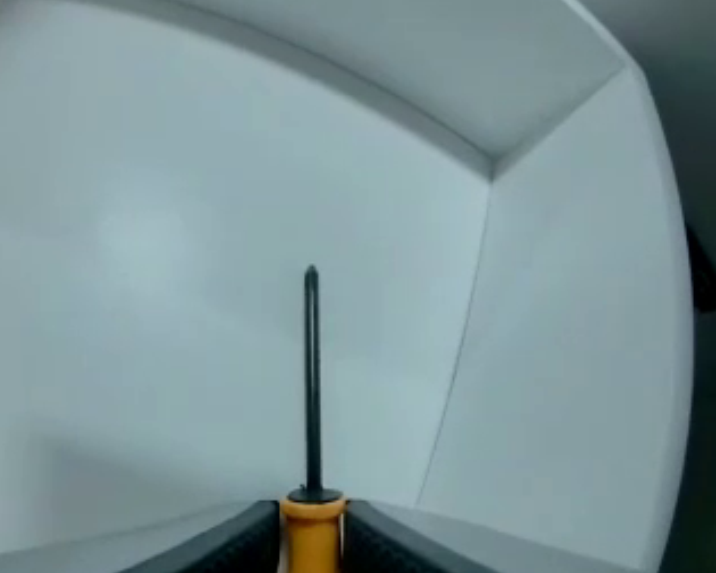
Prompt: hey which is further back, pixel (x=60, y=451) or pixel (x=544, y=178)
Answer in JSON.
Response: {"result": "pixel (x=544, y=178)"}

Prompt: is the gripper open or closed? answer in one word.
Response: closed

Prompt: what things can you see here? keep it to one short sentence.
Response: a screwdriver with an orange handle, two black gripper fingers and a white box-like container.

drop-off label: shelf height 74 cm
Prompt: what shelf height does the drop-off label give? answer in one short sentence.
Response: the label gives a shelf height of 74 cm.

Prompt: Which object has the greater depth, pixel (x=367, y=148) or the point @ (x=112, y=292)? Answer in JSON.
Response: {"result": "pixel (x=367, y=148)"}

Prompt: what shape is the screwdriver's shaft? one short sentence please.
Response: it's long, thin and straight.

